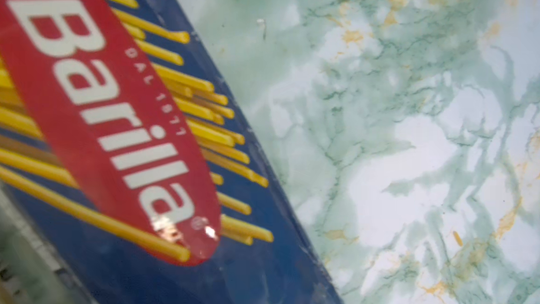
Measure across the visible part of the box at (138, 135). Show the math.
Actual size ≈ 6.6 cm
Edges: (29, 222), (217, 73)
Apparent size = √((217 - 29)² + (222 - 73)²) = 240 px
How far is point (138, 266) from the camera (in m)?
0.08
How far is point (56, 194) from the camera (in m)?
0.07
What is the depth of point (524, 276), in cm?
21.6
